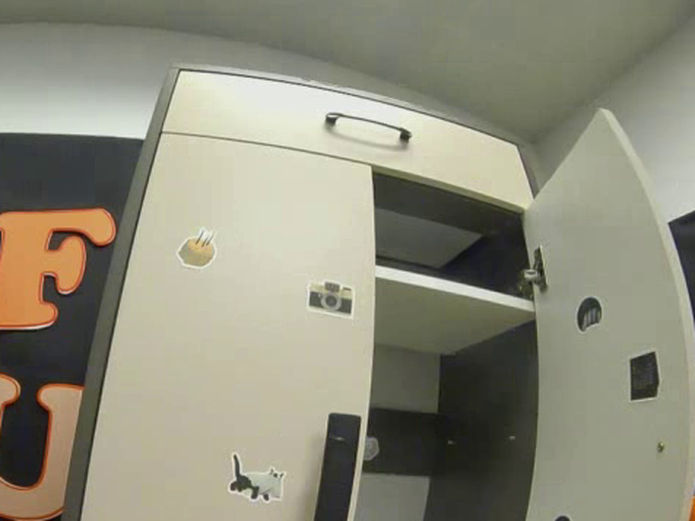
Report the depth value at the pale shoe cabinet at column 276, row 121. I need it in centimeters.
Approximately 63.2 cm.

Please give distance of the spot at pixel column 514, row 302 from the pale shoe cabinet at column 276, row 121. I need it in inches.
Approximately 16.5 in.

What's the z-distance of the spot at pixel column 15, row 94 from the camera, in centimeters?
Approximately 162.4 cm.

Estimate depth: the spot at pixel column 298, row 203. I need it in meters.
Approximately 0.557 m.

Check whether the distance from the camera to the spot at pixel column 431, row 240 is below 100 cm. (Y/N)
Y.

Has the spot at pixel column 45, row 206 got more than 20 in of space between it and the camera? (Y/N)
Y.

